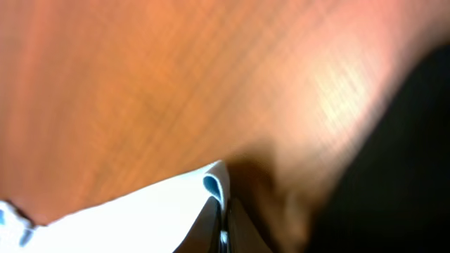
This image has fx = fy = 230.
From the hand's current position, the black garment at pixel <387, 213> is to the right.
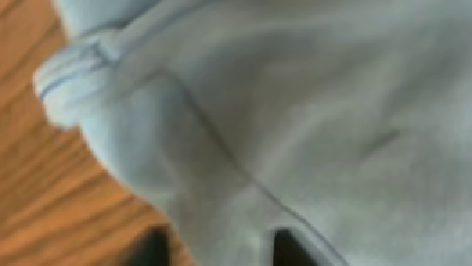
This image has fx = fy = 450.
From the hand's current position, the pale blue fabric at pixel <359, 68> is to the right.
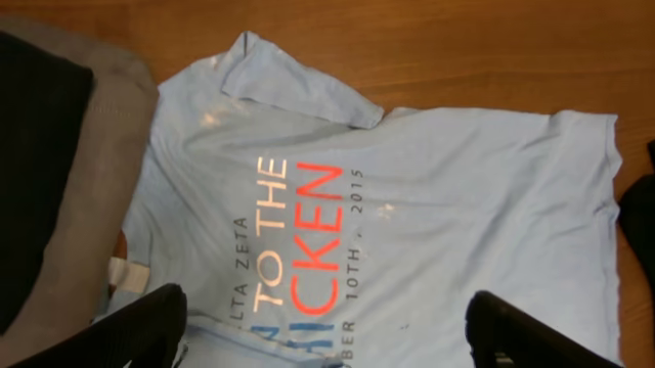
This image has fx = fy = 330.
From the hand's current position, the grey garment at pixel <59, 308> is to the left.
